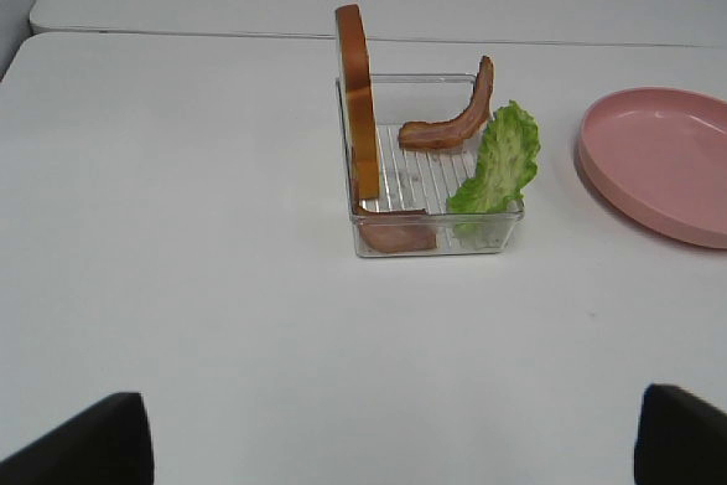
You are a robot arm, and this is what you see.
Checking: how far is the lettuce leaf at (502, 163) from my camera right now, in m? No need to be exact.
0.49 meters.
Measure how far the bread slice at (357, 112) sits above or below the gripper's centerline in the wrist view. (Unit: m) No need to be exact.
Target offset 0.02 meters up.
Is the lettuce leaf at (502, 163) to your left, gripper-wise? Write 1 for yes and 0 for no.
0
For alignment with the bread slice at (357, 112), would you move the gripper left or right?
The bread slice at (357, 112)? left.
